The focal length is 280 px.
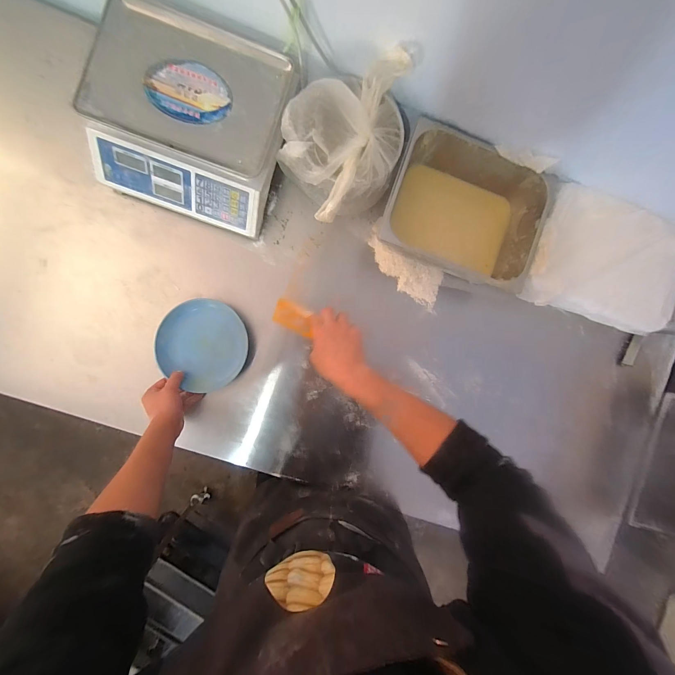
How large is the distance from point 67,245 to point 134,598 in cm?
67.2

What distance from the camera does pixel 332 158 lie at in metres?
0.512

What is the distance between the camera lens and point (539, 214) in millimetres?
606

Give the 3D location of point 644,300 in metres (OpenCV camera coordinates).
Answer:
(0.652, -0.079, 0.603)

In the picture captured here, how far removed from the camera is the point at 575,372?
2.458ft

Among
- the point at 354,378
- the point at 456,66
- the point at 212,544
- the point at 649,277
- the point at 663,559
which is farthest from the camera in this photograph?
the point at 212,544

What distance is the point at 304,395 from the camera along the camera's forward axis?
0.659 m

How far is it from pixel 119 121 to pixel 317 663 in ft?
2.551

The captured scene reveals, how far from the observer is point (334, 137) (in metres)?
0.481

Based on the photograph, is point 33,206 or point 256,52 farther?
point 33,206

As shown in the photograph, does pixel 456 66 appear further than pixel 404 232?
No

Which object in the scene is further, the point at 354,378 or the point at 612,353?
the point at 612,353

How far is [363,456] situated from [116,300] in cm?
65.7

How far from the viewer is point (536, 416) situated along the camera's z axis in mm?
781

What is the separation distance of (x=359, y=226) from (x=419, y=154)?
0.654 ft

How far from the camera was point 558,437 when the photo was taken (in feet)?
2.536

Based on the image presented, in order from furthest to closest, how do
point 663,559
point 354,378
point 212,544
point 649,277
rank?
point 212,544 > point 663,559 > point 649,277 > point 354,378

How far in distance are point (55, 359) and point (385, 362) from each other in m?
0.757

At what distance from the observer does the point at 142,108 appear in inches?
19.86

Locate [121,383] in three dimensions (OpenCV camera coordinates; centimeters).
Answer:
(-48.0, 10.3, 63.1)

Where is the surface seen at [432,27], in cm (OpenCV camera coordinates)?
(16.7, -54.4, 49.8)

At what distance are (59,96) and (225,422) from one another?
0.783 m

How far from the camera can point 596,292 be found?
0.598m
